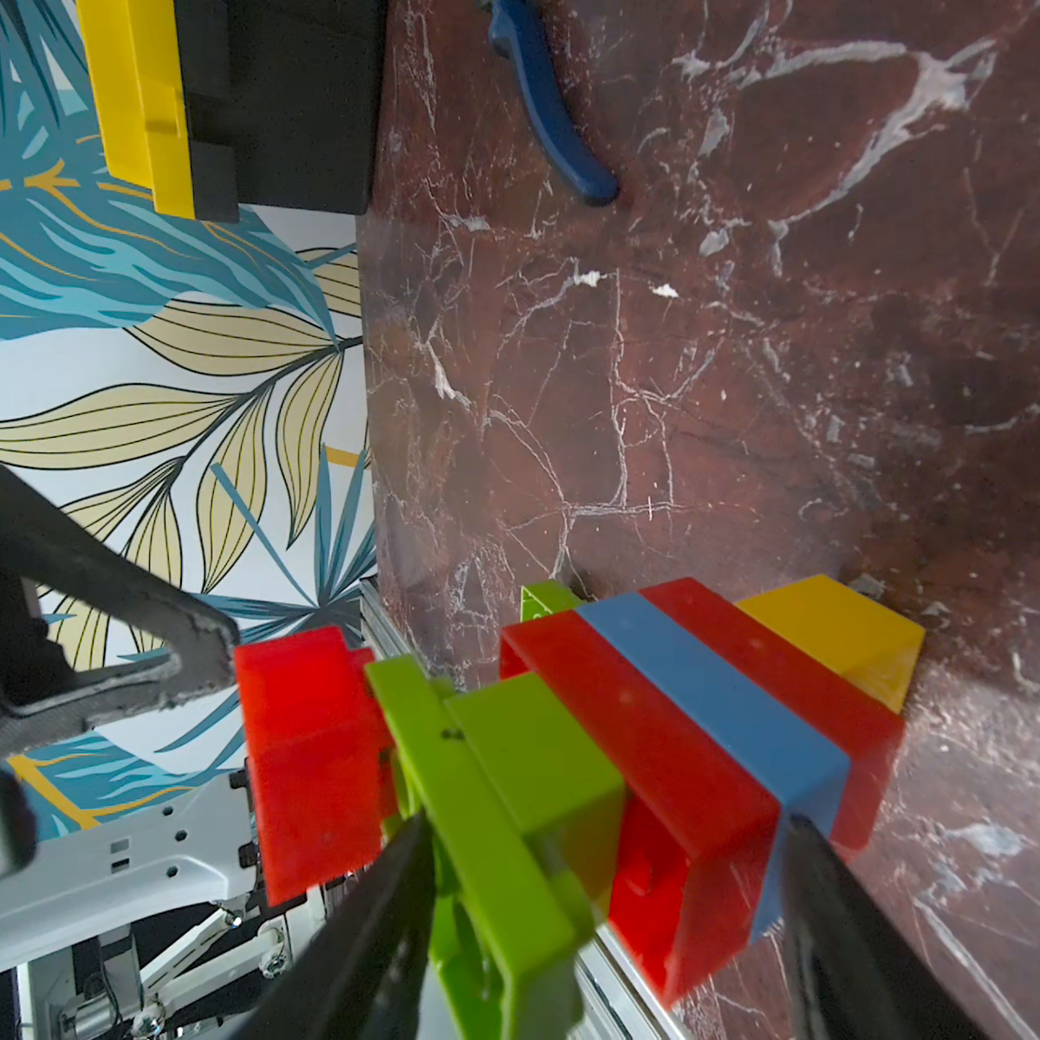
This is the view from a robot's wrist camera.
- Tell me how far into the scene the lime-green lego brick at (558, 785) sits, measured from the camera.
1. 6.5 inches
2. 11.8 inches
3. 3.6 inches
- 3.
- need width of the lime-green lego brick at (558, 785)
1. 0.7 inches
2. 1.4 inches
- 1.
